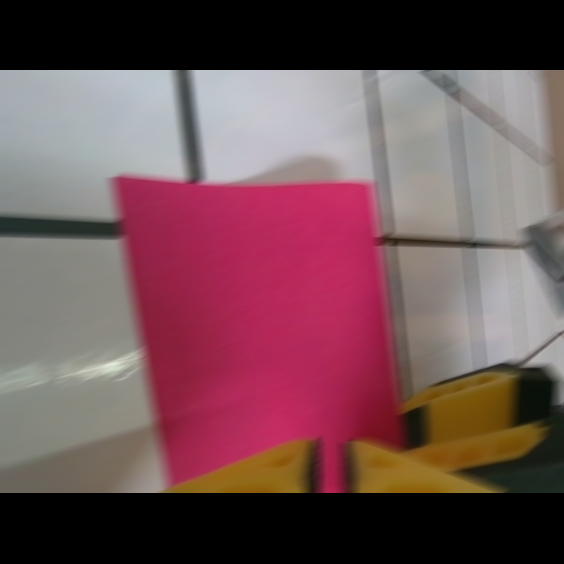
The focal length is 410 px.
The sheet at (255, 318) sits 5.0 cm from the gripper's fingertips.
